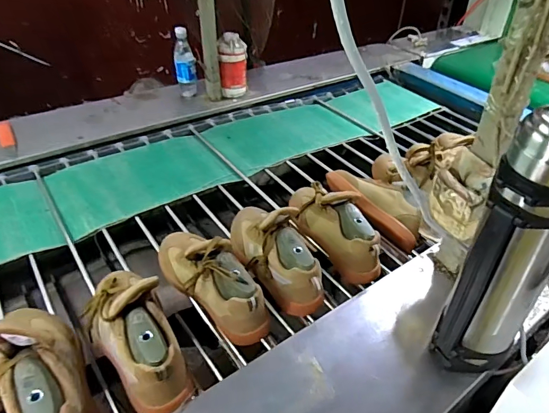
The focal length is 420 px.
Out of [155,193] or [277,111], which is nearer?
[155,193]

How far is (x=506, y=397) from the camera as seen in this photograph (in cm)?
46.8

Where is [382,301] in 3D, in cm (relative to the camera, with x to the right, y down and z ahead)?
(19.1, 16.7, 71.2)

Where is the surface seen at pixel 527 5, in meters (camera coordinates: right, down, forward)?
(0.333, -0.264, 0.521)

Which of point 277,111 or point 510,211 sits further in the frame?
point 277,111

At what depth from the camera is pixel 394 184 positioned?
950mm

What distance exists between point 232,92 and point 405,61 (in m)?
0.812

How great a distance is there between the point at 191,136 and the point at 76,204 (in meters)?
0.384

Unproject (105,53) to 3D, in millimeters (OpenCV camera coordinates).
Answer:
(-905, -828, 2395)

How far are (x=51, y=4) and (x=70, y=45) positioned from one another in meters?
0.193

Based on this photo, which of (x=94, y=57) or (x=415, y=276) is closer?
(x=415, y=276)

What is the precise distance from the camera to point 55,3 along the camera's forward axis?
7.129 ft

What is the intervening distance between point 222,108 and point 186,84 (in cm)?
12.9

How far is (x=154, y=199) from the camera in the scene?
1.033 meters

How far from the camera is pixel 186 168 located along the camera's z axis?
1.130 m

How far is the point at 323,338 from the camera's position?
68.2 centimetres

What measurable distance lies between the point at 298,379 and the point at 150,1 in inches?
92.58

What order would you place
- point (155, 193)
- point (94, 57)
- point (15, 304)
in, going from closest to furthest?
point (155, 193) → point (15, 304) → point (94, 57)

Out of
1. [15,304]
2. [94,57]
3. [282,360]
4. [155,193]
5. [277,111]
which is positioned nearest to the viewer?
[282,360]

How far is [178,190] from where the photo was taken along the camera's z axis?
3.474 feet

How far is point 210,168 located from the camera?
1.124 meters

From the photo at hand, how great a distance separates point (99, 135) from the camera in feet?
4.061

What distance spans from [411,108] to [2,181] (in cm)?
124.6
